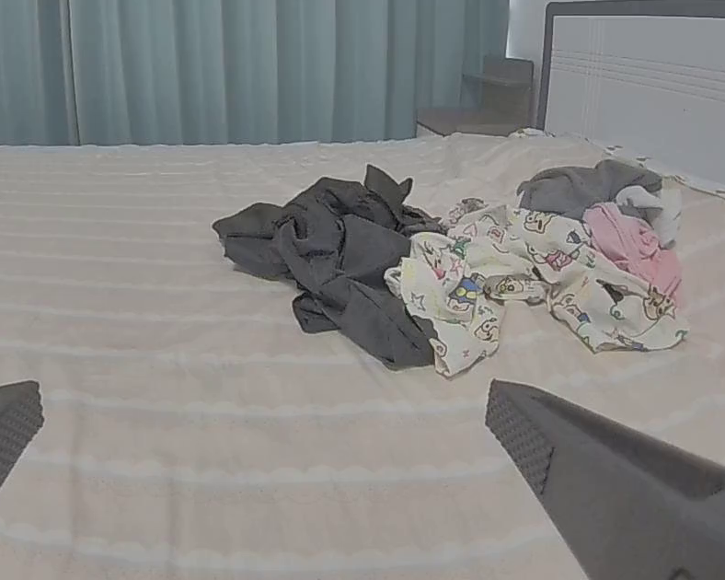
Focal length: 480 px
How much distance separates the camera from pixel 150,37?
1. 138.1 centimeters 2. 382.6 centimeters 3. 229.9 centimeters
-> 1. 138.1 centimeters
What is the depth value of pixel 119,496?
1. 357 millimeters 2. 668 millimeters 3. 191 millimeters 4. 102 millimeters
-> 1. 357 millimeters
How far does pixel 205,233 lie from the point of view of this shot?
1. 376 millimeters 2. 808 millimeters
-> 2. 808 millimeters
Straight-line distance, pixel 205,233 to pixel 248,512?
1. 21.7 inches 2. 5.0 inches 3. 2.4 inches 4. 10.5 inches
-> 1. 21.7 inches
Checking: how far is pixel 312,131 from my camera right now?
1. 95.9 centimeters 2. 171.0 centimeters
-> 2. 171.0 centimeters
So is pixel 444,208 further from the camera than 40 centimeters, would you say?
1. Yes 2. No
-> 1. Yes
